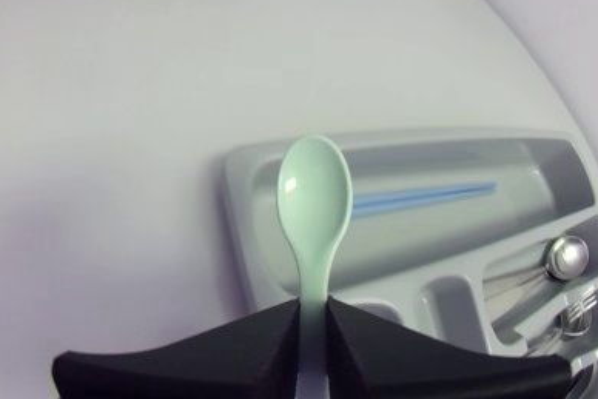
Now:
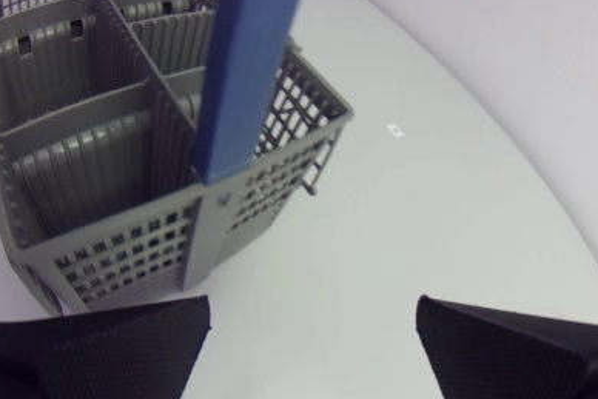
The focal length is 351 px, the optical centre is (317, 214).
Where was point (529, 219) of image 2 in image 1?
[504, 61]
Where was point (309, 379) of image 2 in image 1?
[251, 29]
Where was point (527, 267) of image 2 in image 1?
[493, 80]
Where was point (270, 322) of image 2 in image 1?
out of view
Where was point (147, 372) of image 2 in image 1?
on the gripper
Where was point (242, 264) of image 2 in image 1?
out of view
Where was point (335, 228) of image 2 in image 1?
out of view
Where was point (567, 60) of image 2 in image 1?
out of view
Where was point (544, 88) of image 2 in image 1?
out of view
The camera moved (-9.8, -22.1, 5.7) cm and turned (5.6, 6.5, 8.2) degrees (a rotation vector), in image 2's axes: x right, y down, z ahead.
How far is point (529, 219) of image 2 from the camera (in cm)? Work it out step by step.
In image 1: (504, 61)
Lens distortion: too large to triangulate
Depth ~ 41.6 cm
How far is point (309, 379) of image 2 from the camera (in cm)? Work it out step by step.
In image 1: (251, 29)
Lens distortion: too large to triangulate
Depth ~ 20.4 cm
